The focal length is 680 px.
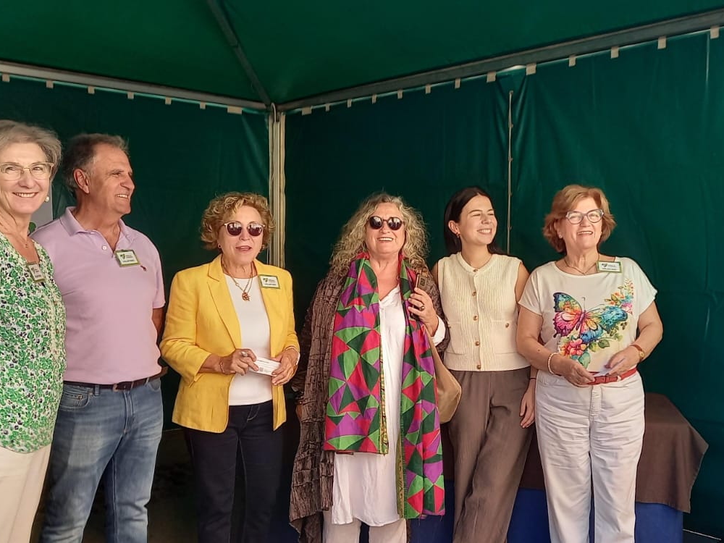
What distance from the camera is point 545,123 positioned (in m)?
3.62

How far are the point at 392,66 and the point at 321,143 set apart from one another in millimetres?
1020

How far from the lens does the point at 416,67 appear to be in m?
4.15

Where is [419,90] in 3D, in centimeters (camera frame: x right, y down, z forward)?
(37, -115, 432)

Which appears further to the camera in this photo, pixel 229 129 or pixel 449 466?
pixel 229 129

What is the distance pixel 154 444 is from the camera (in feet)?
7.47

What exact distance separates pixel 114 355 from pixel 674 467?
207 cm

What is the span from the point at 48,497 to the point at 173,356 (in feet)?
1.88

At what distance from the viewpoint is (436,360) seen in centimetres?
255

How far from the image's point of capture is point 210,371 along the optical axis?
7.86ft

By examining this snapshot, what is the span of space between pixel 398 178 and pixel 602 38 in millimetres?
1639

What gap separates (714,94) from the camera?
2996 millimetres

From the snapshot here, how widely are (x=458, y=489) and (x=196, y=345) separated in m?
1.16

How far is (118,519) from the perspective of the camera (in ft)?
7.31

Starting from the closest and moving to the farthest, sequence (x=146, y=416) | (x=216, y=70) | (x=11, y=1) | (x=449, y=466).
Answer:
(x=146, y=416), (x=449, y=466), (x=11, y=1), (x=216, y=70)

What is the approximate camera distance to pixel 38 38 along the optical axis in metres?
4.04

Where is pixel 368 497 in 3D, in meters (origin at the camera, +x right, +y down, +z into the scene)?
(0.03, 0.82, 2.47)

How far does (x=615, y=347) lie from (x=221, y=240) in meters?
1.50

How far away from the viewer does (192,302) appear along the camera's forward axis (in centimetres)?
245

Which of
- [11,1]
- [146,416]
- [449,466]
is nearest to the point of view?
[146,416]

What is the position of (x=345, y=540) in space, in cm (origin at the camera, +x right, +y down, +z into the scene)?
(-6, 100, 253)

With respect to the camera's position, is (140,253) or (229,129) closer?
(140,253)

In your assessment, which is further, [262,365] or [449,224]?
[449,224]
